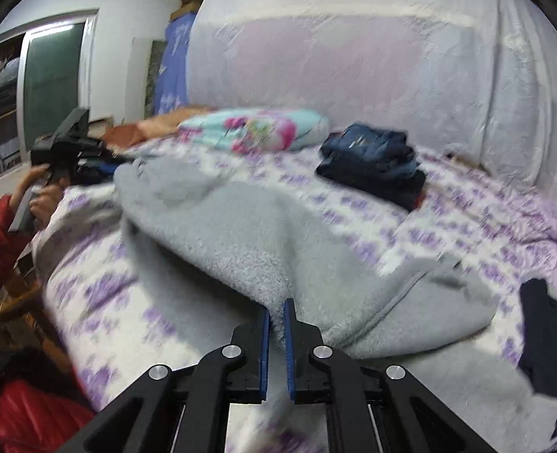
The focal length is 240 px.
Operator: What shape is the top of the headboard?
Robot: Gently curved arch
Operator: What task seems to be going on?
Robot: Someone seems to be handling or folding a grey garment on a bed with hand-held grippers.
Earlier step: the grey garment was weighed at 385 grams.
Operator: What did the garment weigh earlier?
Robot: The garment weighed 385 grams.
Operator: How far away from the viewer does the floral bed sheet located at (x=94, y=292) sit? Use centimetres. Number only.
Robot: 18.6
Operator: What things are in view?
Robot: A bed with a patterned sheet, a grey garment, folded dark clothes, other fabric items, a headboard, a mirror and gripper parts are in view.
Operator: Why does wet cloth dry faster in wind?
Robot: Wind carries away the moist air near the cloth, so water evaporates faster.
